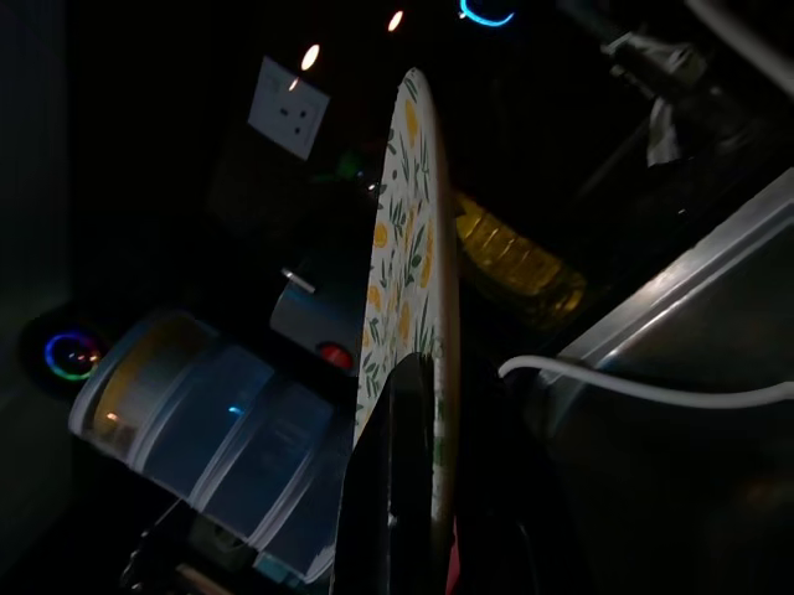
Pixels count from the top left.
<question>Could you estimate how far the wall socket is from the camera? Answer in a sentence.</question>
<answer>The wall socket sits about 541 millimetres away.</answer>
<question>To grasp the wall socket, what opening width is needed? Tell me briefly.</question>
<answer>Close to 80 millimetres.</answer>
